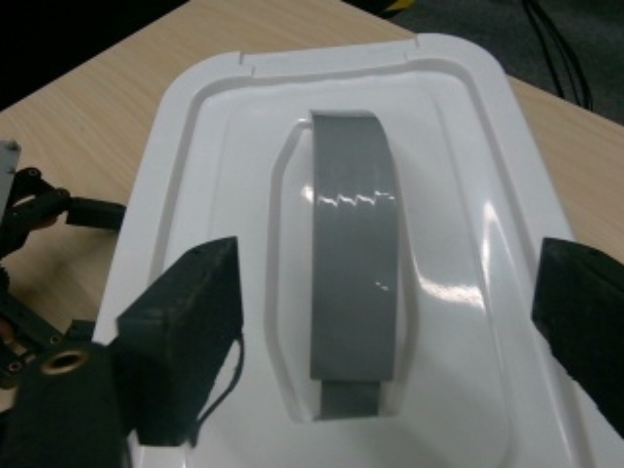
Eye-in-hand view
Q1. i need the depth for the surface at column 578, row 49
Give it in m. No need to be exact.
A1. About 1.30 metres.

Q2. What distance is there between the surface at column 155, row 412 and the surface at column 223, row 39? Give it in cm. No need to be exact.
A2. Just about 46 centimetres.

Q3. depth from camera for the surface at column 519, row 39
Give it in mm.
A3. Its depth is about 1356 millimetres.

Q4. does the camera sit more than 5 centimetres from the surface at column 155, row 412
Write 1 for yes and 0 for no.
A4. 1

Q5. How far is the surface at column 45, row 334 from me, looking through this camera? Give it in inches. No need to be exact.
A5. It's 10 inches away.

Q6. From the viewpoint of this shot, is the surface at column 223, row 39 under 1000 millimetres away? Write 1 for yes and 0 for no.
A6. 1

